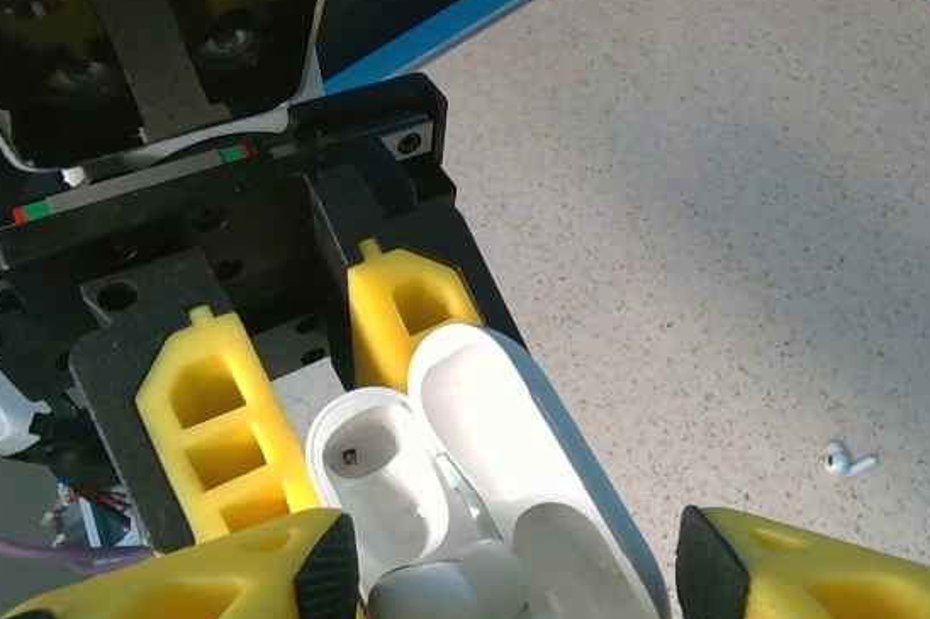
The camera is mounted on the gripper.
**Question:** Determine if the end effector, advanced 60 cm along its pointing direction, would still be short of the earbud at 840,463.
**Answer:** no

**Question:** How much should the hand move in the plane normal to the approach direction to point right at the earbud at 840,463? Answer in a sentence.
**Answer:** The alignment correction needed for the earbud at 840,463 in gripper coordinates is 8.7 in right and 8.8 in down.

